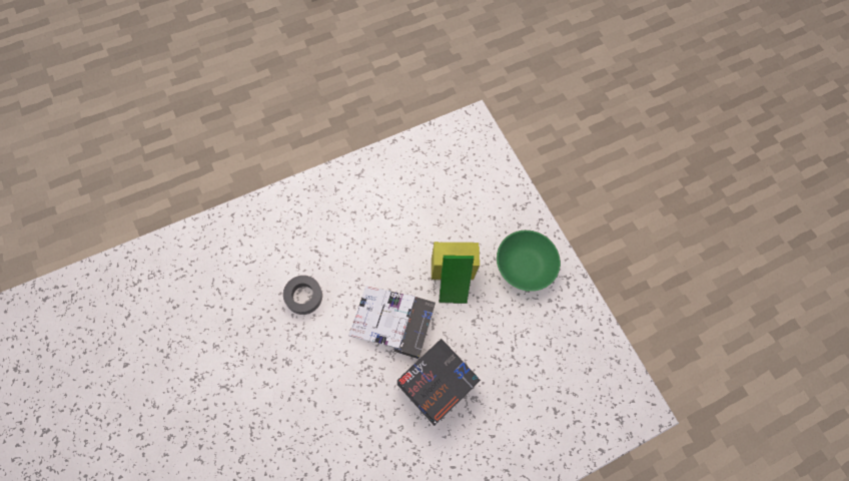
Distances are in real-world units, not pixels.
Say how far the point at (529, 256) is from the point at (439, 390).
26.9 cm
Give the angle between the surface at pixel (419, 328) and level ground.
0 degrees
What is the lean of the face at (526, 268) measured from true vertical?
90 degrees
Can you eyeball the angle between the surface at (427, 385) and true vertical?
90 degrees
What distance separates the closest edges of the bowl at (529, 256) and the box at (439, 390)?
14.0 cm
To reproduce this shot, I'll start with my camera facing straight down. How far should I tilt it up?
21 degrees
